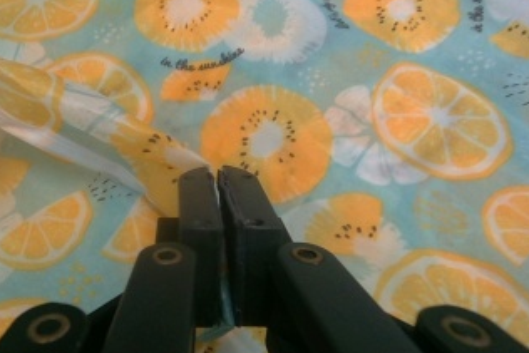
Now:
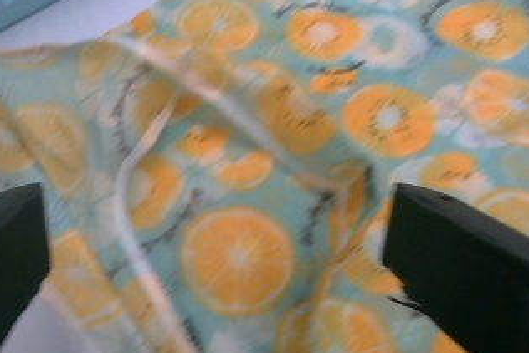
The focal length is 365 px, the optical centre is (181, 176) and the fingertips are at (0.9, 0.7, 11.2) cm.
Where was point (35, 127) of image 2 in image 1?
out of view
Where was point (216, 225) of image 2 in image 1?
out of view
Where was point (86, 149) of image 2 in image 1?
out of view
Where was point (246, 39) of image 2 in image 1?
[77, 17]
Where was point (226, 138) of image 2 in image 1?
[30, 166]
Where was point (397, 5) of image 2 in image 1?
out of view
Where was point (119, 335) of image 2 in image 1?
out of view
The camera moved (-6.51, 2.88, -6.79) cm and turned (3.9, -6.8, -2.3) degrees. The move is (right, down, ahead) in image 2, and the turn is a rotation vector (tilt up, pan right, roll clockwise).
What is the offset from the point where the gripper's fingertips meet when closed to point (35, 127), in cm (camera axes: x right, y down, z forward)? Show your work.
Match in image 1: out of view, so can't triangulate
Depth ≈ 19.2 cm
Right of the camera = (x - centre x) · depth / focal length = (35 - 181) · 19.2 / 365 = -7.7 cm
Down from the camera = (y - centre y) · depth / focal length = (127 - 176) · 19.2 / 365 = -2.6 cm
Offset = (right, down, depth) - fingertips = (-7.7, -2.6, 19.2) - (0.9, 0.7, 11.2) = (-8.6, -3.3, 8.0) cm
Between the fingers? no
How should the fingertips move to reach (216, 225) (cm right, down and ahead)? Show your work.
Match in image 1: out of view, so can't triangulate
Depth ≈ 17.8 cm
Right of the camera = (x - centre x) · depth / focal length = (216 - 181) · 17.8 / 365 = 1.7 cm
Down from the camera = (y - centre y) · depth / focal length = (225 - 176) · 17.8 / 365 = 2.4 cm
Offset = (right, down, depth) - fingertips = (1.7, 2.4, 17.8) - (0.9, 0.7, 11.2) = (0.8, 1.7, 6.6) cm
Between the fingers? no
